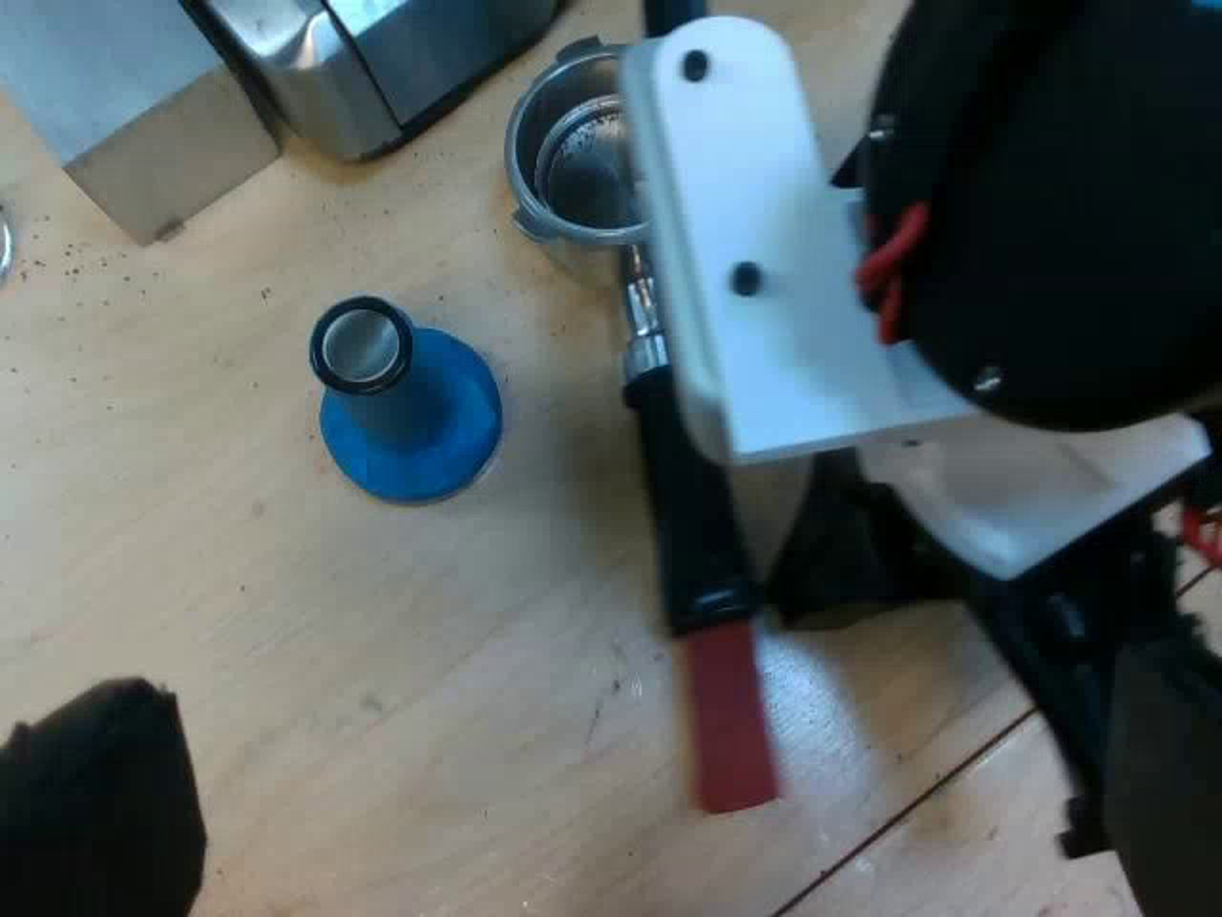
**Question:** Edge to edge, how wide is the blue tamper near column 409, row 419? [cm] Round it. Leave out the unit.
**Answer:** 5

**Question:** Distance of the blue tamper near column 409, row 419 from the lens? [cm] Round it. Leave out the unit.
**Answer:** 29

